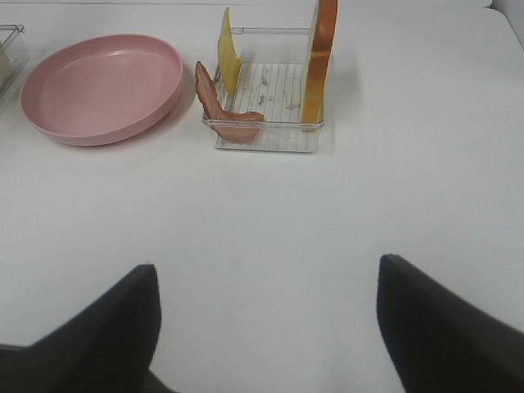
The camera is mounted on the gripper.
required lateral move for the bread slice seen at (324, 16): right
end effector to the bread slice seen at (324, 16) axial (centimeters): 34.4
